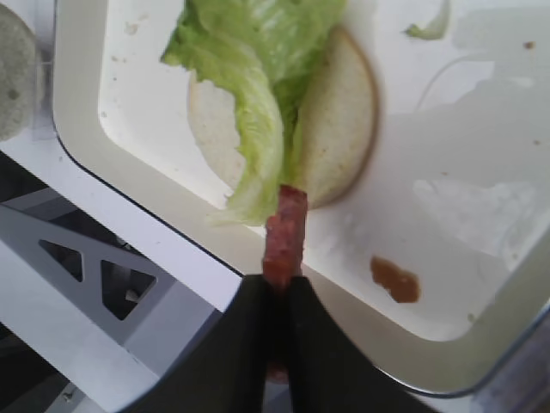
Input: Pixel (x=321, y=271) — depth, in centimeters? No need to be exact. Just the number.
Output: 22
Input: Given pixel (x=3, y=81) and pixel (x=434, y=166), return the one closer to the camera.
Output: pixel (x=434, y=166)
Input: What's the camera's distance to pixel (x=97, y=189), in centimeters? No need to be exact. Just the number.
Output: 29
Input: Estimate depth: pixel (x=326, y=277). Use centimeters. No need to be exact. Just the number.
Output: 22
